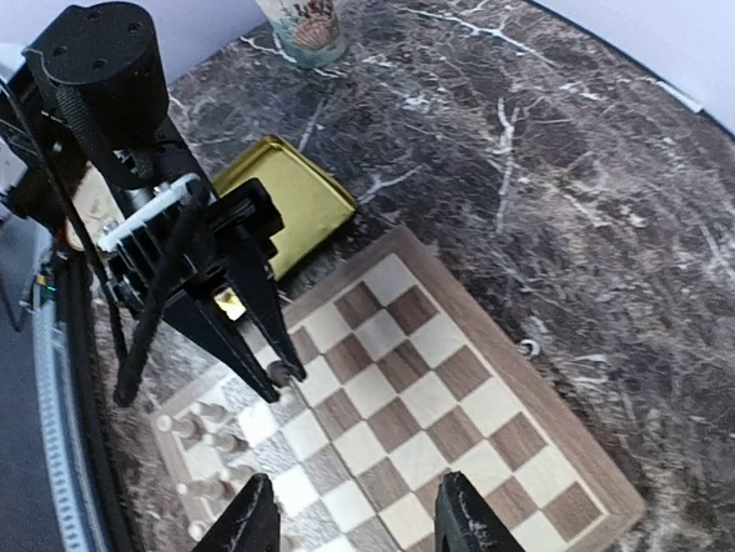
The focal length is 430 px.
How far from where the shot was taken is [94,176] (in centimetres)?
57.1

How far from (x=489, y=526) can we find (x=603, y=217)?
0.330 meters

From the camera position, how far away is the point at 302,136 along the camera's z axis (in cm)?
47.4

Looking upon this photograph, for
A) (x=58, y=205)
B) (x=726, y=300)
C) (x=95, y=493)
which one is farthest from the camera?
(x=58, y=205)

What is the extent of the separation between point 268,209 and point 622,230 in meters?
0.285

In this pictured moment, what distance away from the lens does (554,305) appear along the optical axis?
1.020 feet

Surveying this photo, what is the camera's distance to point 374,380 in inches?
11.83

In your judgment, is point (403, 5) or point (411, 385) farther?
point (403, 5)

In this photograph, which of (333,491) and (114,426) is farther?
(114,426)

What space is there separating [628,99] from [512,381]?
0.330m

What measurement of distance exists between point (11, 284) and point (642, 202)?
0.882 metres

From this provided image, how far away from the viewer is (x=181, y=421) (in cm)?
31.7

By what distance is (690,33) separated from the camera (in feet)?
1.026

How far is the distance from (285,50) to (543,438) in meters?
0.550

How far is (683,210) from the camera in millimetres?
307

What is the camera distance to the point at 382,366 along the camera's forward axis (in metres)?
0.304

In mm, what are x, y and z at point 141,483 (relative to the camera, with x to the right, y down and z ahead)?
(-216, 201, 339)

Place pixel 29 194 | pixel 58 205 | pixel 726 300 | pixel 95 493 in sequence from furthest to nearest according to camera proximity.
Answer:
pixel 58 205 > pixel 29 194 > pixel 95 493 > pixel 726 300

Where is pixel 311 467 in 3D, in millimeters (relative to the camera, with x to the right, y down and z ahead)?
(-40, 137, 283)

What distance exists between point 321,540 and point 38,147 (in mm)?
321

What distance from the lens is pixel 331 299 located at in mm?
339

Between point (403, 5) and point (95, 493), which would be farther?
point (403, 5)

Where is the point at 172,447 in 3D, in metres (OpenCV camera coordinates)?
(-0.166, 0.147, 0.321)
